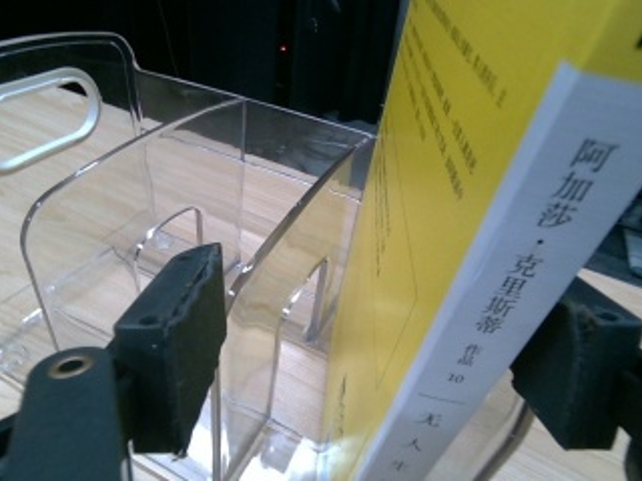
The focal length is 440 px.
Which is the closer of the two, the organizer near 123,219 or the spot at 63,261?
The spot at 63,261

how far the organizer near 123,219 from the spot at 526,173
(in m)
0.177 m

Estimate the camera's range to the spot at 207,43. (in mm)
1355 mm

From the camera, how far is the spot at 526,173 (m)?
0.053 m

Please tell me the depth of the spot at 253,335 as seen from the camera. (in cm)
15.2 cm

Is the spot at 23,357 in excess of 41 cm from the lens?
No

